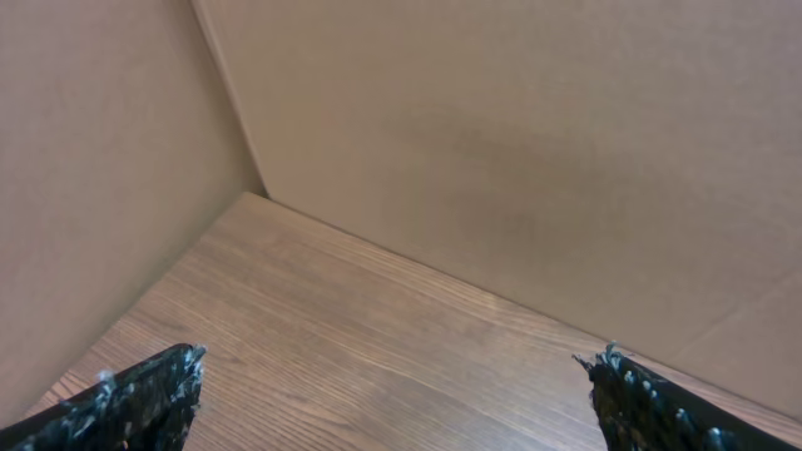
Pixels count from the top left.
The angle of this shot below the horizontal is 52 degrees.
